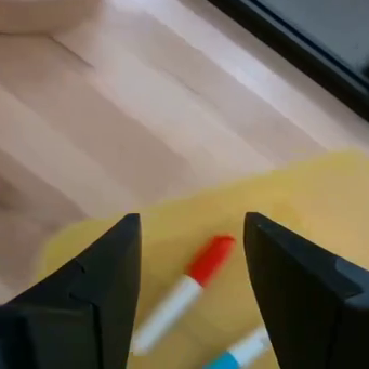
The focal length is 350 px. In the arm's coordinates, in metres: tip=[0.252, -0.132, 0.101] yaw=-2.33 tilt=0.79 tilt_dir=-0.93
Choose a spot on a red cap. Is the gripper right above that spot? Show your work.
Red cap: at (211, 257)
Going straight down, the gripper lands at: (152, 281)
Offset right in the picture ≈ 0.034 m
Offset up in the picture ≈ 0.013 m
Picture right, in the arm's axes = (cos(yaw), sin(yaw)) = (cos(-2.33), sin(-2.33)) = (-0.688, -0.725)
Picture up, in the arm's axes = (-sin(yaw), cos(yaw)) = (0.725, -0.688)
Move = offset right * picture right + offset up * picture up = 0.034 * (-0.688, -0.725) + 0.013 * (0.725, -0.688) = (-0.014, -0.034) m
Goal = tip + move = (0.252, -0.132) + (-0.014, -0.034) = (0.238, -0.166) m
Distance to move = sqrt((-0.014)^2 + (-0.034)^2) = 0.037 m
Lined up (within 0.02 m)? 0.037 >= 0.02, so no
